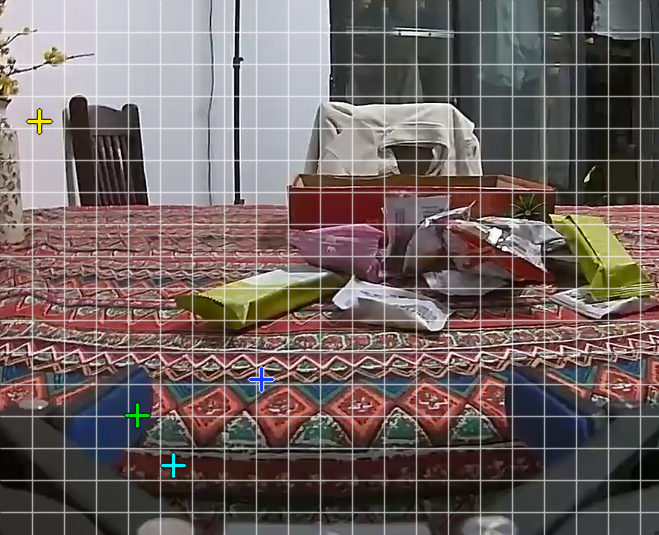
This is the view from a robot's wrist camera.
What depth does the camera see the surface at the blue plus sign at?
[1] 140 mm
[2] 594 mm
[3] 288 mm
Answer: 3
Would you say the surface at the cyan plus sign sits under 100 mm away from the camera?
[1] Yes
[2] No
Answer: 2
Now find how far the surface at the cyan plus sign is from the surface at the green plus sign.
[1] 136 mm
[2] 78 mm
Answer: 1
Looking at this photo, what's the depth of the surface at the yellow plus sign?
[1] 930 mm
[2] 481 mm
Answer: 1
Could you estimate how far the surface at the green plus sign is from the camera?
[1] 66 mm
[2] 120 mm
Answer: 2
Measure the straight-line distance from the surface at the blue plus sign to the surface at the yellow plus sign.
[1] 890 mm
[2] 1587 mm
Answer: 1
